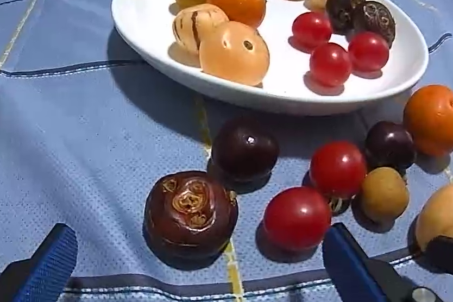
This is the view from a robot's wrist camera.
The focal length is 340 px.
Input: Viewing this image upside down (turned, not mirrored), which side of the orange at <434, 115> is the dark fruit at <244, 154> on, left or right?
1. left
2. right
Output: 2
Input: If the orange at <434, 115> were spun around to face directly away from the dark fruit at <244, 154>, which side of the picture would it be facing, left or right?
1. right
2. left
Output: 1
